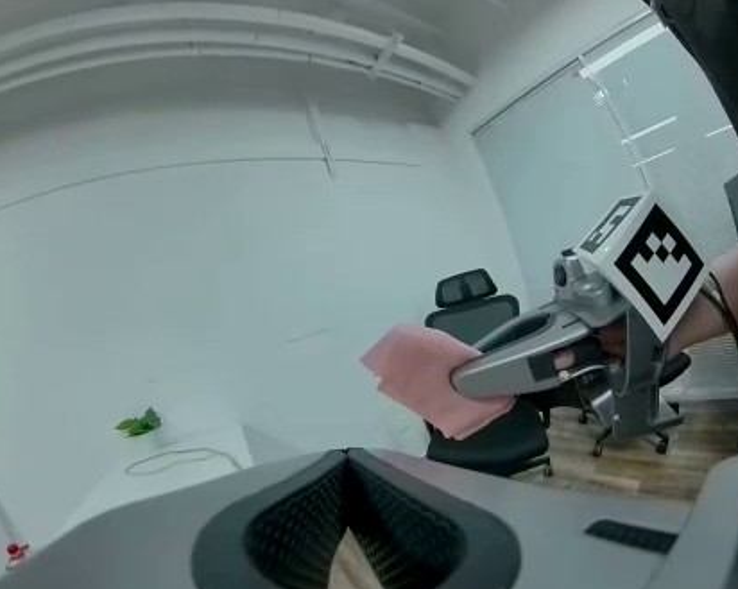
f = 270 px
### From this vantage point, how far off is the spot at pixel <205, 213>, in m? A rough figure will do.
around 1.27 m

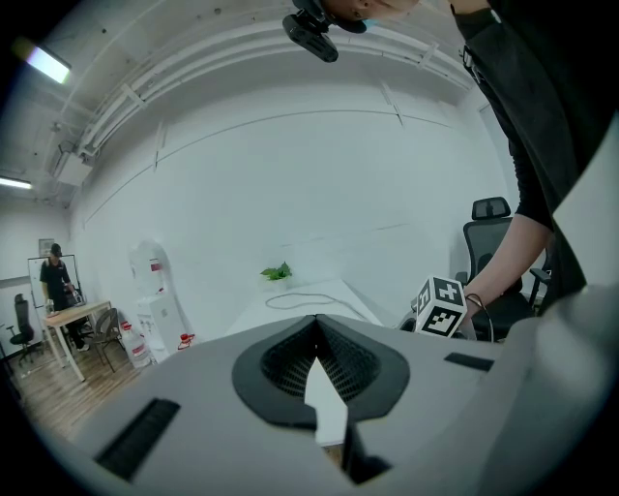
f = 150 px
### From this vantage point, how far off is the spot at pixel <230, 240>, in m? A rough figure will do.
around 1.03 m

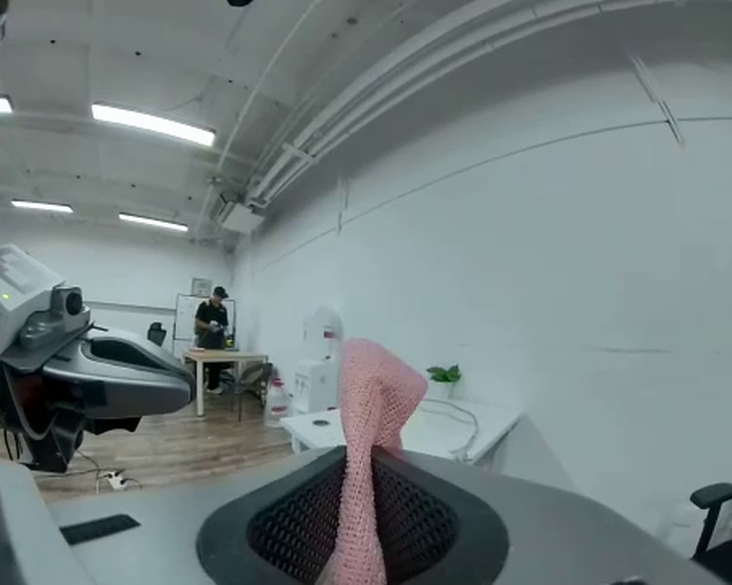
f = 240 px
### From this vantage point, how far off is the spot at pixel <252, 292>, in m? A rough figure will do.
around 4.25 m

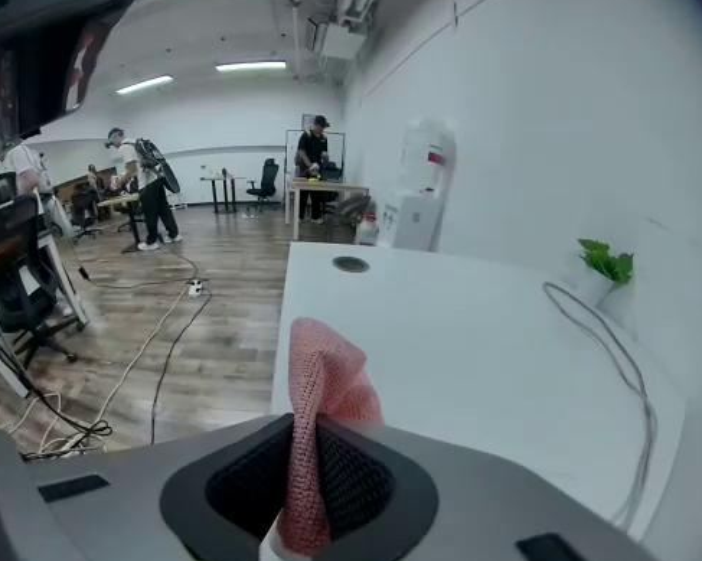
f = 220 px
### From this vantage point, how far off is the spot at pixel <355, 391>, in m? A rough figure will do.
around 0.12 m

